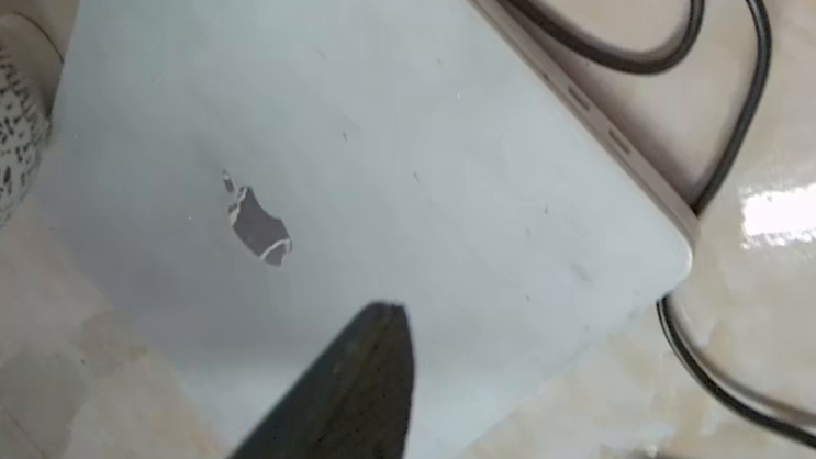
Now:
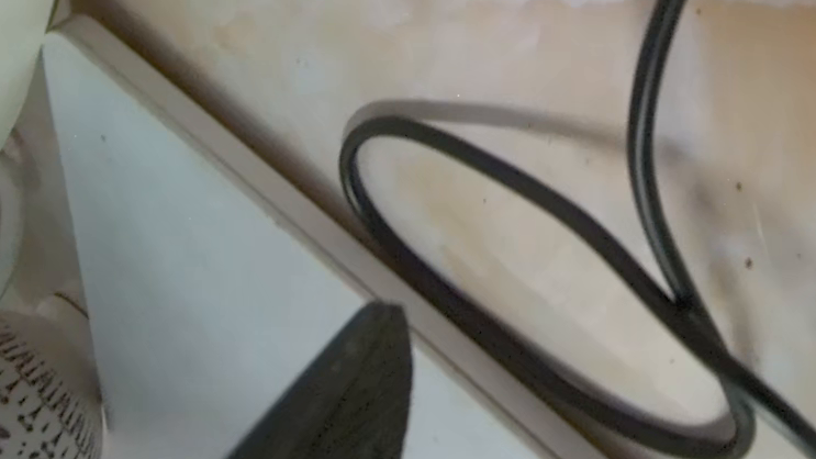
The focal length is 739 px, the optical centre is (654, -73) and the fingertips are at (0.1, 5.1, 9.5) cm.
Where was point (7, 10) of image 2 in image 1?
out of view
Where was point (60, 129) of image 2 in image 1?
out of view
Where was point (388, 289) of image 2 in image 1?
out of view
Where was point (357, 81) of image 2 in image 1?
out of view
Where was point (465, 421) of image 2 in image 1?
[475, 41]
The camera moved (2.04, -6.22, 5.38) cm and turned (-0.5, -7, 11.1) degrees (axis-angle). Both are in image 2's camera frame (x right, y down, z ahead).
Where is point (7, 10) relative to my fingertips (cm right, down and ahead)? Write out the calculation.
Same point in image 1: out of view, so can't triangulate
Estimated depth ≈ 15.6 cm
Right of the camera = (x - centre x) * depth / focal length = (7 - 654) * 15.6 / 739 = -13.7 cm
Down from the camera = (y - centre y) * depth / focal length = (10 - (-73)) * 15.6 / 739 = 1.8 cm
Offset = (right, down, depth) - fingertips = (-13.7, 1.8, 15.6) - (0.1, 5.1, 9.5) = (-13.8, -3.3, 6.1) cm
Would closing now pinch that exact spot? no
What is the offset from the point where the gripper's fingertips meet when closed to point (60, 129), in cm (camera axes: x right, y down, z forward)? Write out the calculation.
Same point in image 1: out of view, so can't triangulate
Estimated depth ≈ 19.6 cm
Right of the camera ≈ -15.8 cm
Down from the camera ≈ 5.0 cm
Offset = (right, down, depth) - fingertips = (-15.8, 5.0, 19.6) - (0.1, 5.1, 9.5) = (-15.9, -0.1, 10.1) cm
Would closing now pinch that exact spot? no
